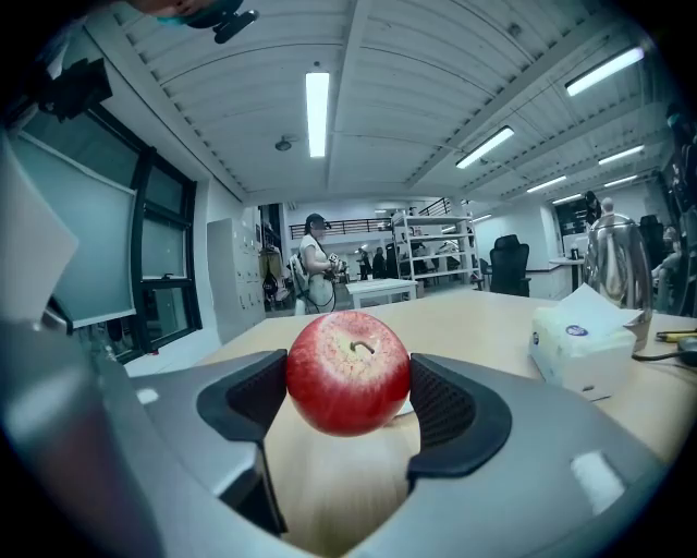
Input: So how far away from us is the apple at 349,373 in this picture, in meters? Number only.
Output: 0.070
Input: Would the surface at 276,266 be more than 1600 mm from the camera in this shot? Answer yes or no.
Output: yes
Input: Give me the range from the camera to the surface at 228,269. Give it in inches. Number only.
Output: 73.5
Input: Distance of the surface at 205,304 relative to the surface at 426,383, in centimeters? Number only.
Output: 265.7
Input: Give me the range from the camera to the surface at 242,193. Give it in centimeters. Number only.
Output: 281.1
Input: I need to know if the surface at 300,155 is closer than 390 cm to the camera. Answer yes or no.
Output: yes
